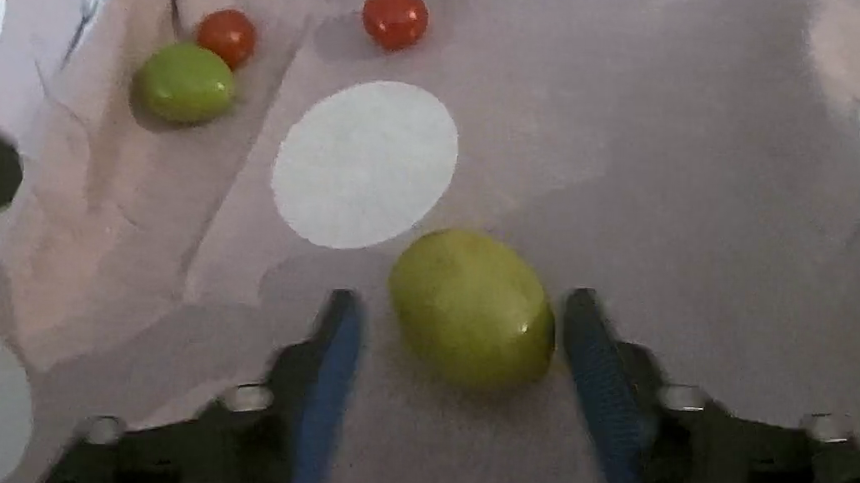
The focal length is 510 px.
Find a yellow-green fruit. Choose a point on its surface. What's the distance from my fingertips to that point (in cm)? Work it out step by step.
Where the fingertips would meet: pixel (467, 309), depth ≈ 12.9 cm
Yellow-green fruit: pixel (472, 321), depth ≈ 11.1 cm
Ahead = object depth − fingertip depth = 11.1 − 12.9 = -1.8 cm
Right of the fingertips ≈ 0.1 cm
Down from the fingertips ≈ -0.2 cm
Straight-line distance = √(ahead² + right² + down²) = √((-1.8)² + 0.1² + (-0.2)²) = 1.8 cm
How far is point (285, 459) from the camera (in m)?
0.07
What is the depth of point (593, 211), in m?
0.15
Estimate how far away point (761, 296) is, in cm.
11.2
